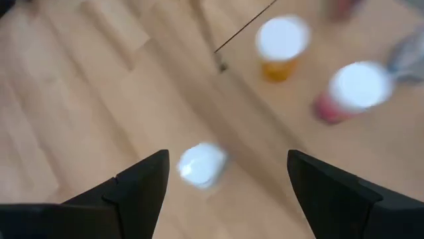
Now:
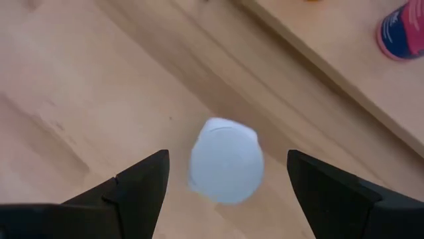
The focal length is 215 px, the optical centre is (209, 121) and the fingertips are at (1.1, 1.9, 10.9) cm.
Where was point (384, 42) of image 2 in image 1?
[316, 113]
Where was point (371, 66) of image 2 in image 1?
[310, 127]
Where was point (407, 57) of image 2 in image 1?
[330, 124]
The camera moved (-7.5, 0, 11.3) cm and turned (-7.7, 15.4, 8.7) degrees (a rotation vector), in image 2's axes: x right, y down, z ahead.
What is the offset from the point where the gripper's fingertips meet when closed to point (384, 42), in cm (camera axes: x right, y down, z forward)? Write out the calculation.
Same point in image 1: (316, 113)
Lens distortion: small
Corrected for the turn = (316, 113) rotated by (7.7, -15.4, -8.7) degrees = (248, 75)
Disparity in x = 248 − 384 = -136 px
Pixels from centre = 248 − 209 = 39 px
Depth = (focal length × move right − pixels from centre × move ahead) ÷ disparity = (215 × (-7.5) − 39 × 11.3) ÷ (-136) = (-1612.5 − 440.7) ÷ (-136) = -2053.2 ÷ (-136) = 15.1 cm
Right of the camera ≈ 12.5 cm
Down from the camera ≈ -5.6 cm
From the fingertips = (right, down, depth) − fingertips = (12.5, -5.6, 15.1) − (1.1, 1.9, 10.9) = (11.4, -7.5, 4.2) cm
Between the fingers? no
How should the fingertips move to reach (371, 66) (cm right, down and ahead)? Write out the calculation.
Same point in image 1: (310, 127)
Lens distortion: small
Corrected for the turn = (310, 127) rotated by (7.7, -15.4, -8.7) degrees = (244, 89)
Disparity in x = 244 − 371 = -127 px
Pixels from centre = 244 − 209 = 35 px
Depth = (focal length × move right − pixels from centre × move ahead) ÷ disparity = (215 × (-7.5) − 35 × 11.3) ÷ (-127) = (-1612.5 − 395.5) ÷ (-127) = -2008 ÷ (-127) = 15.8 cm
Right of the camera ≈ 12.1 cm
Down from the camera ≈ -4.1 cm
From the fingertips = (right, down, depth) − fingertips = (12.1, -4.1, 15.8) − (1.1, 1.9, 10.9) = (11.0, -6.0, 4.9) cm
Between the fingers? no
